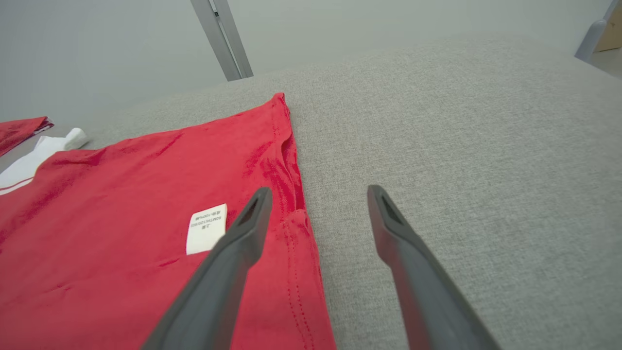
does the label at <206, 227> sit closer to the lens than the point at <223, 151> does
Yes.
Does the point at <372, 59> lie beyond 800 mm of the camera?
No.
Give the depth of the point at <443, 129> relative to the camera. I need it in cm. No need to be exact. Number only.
21
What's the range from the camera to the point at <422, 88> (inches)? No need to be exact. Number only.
10
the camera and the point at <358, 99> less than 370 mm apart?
Yes.
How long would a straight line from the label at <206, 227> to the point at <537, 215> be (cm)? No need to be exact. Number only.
22
